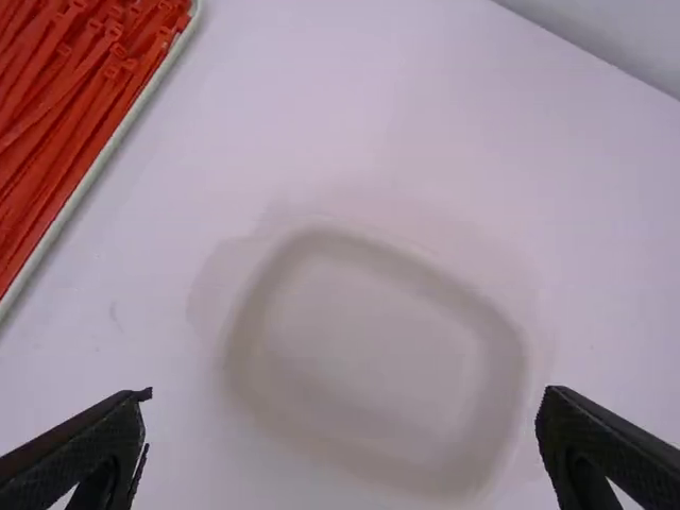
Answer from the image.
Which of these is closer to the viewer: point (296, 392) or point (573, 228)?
Point (296, 392)
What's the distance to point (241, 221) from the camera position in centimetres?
29.1 centimetres
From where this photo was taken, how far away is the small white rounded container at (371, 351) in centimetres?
28.7 centimetres
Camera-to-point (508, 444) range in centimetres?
25.1 centimetres
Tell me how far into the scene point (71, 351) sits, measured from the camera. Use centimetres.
25.4 centimetres
